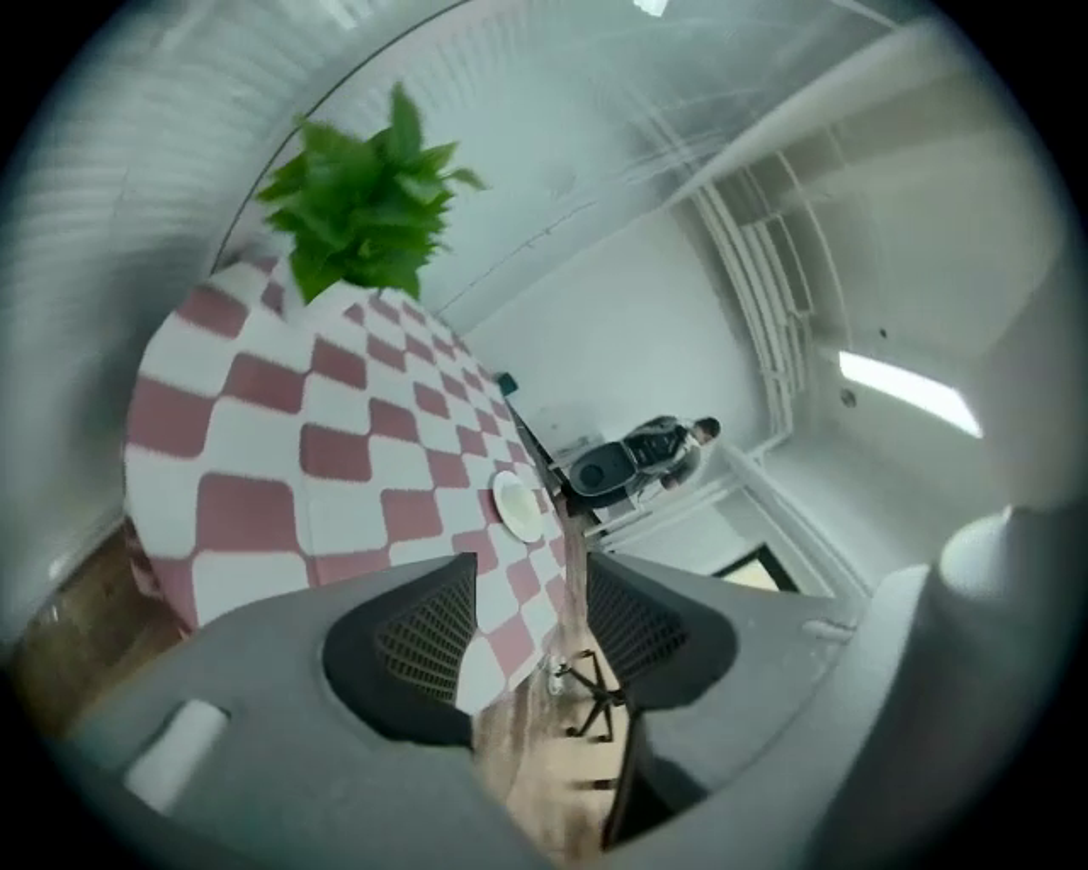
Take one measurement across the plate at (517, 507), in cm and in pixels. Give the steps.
Physical size ≈ 15.4 cm
Edges: (505, 473), (531, 543)
Size in pixels = √((531 - 505)² + (543 - 473)²) = 75 px
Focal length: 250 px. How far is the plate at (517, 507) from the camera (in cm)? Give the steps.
Depth = focal length × physical size / size in pixels = 250 × 15.4 / 75 = 51.3 cm
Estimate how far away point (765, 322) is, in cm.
190.9
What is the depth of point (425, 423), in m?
0.413
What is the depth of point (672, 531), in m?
3.040
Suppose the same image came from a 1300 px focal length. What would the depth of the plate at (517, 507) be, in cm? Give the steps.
Depth = focal length × physical size / size in pixels = 1300 × 15.4 / 75 = 266.9 cm
